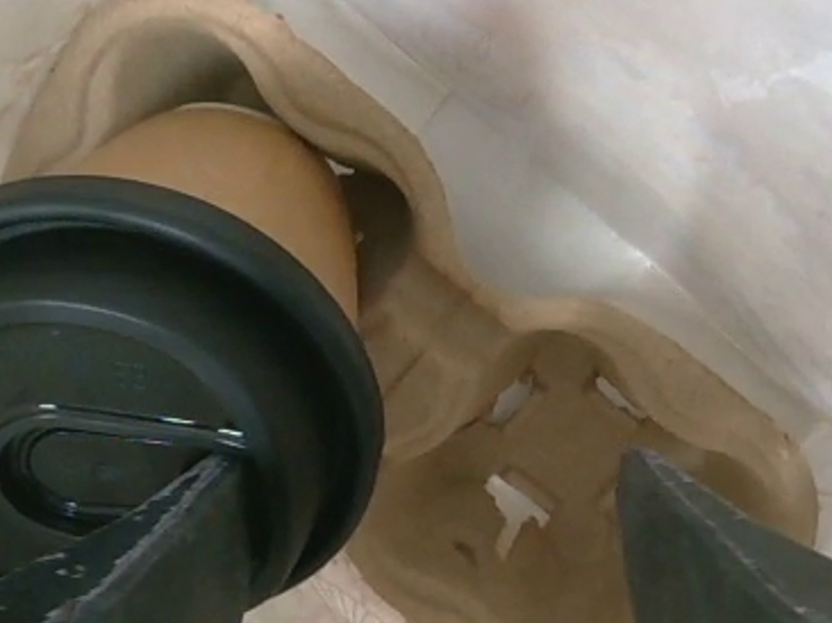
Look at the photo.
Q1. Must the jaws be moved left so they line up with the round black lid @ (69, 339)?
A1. yep

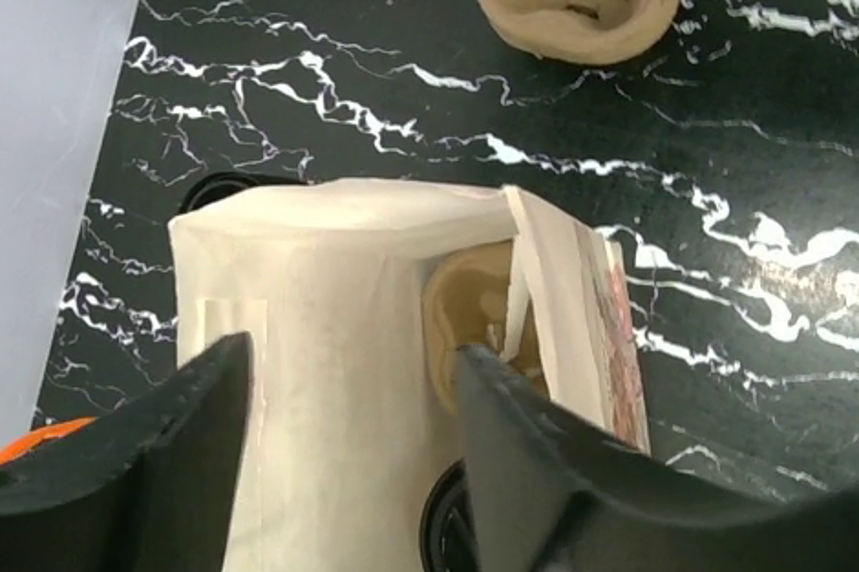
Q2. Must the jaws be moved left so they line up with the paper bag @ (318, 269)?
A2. yep

